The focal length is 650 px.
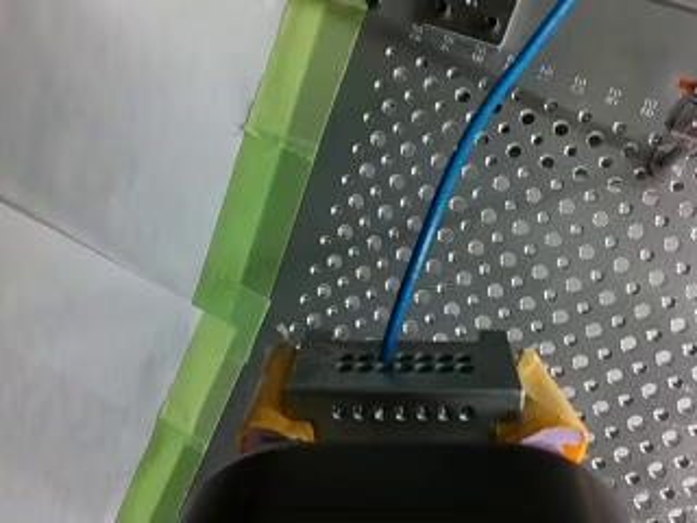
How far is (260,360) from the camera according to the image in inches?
16.97

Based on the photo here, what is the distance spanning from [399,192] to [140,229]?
0.18 m

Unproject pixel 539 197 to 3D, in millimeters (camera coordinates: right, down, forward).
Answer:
(110, -37, 375)

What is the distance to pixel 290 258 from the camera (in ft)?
1.38

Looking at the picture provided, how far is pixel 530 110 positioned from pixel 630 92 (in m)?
0.06

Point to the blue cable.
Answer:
(443, 197)

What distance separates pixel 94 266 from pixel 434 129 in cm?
25.3

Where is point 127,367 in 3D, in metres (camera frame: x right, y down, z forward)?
(-0.152, 0.073, 0.465)

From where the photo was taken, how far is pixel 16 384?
1.652ft

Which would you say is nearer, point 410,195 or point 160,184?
point 410,195

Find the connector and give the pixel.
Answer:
[406, 375]

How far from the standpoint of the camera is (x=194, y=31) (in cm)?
43.8

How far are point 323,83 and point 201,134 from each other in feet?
0.29

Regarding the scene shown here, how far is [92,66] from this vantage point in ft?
1.52

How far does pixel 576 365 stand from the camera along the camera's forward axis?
373 mm

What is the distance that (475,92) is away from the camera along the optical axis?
383 millimetres

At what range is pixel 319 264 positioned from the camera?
16.38 inches

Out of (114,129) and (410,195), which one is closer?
(410,195)

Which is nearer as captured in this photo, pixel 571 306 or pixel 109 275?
pixel 571 306
